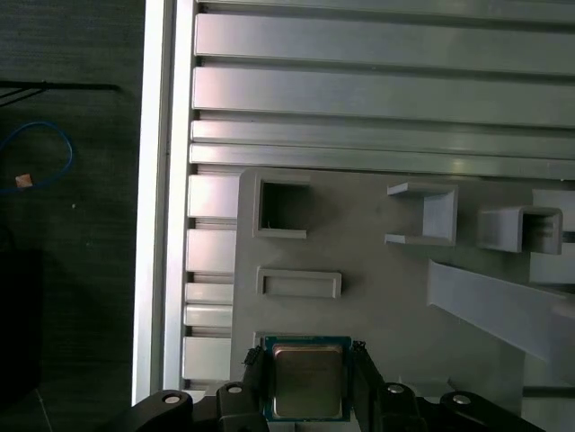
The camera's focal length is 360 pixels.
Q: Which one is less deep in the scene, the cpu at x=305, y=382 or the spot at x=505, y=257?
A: The nearer one is the cpu at x=305, y=382.
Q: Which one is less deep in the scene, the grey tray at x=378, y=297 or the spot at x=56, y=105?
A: Going with the grey tray at x=378, y=297.
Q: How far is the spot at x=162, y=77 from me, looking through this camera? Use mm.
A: It's 261 millimeters away.
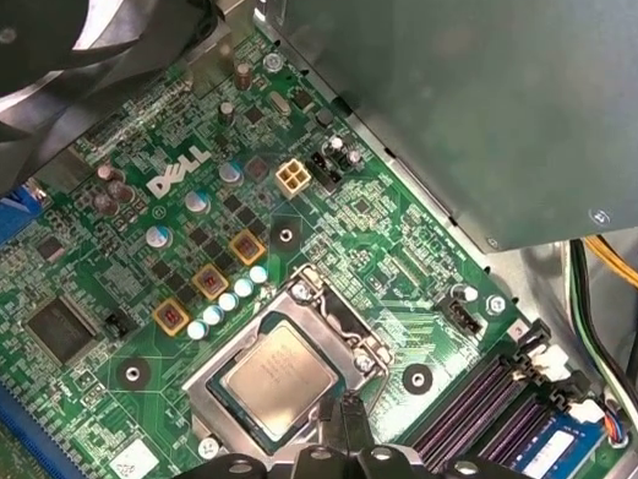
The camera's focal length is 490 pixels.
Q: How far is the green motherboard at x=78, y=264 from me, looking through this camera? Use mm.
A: It's 178 millimeters away.
